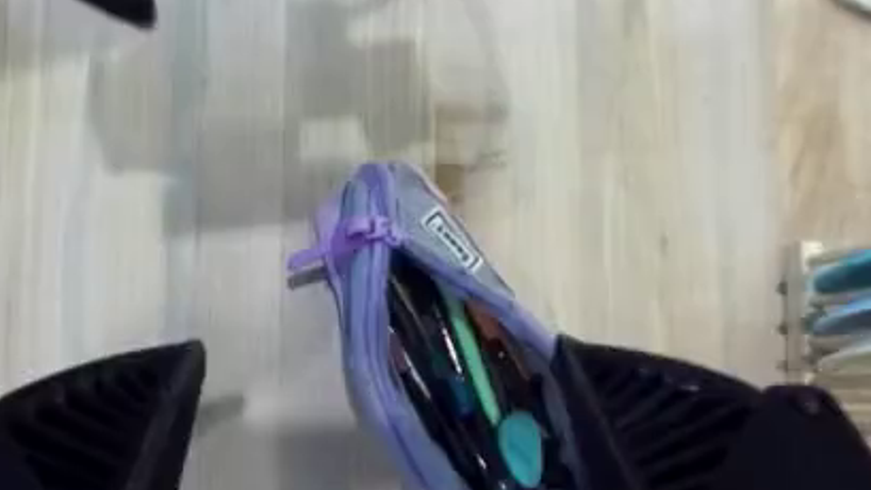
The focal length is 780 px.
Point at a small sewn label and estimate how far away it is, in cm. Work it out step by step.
Position in the image: (439, 224)
Opposite edges: (429, 213), (479, 265)
Apparent span = √((479 − 429)² + (265 − 213)²) = 72 px
Actual span ≈ 3.9 cm
Depth = focal length × actual span ÷ apparent span = 780 × 3.9 ÷ 72 = 42.2 cm
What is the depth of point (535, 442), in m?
0.429
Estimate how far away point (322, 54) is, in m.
0.469
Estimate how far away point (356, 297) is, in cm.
37.2
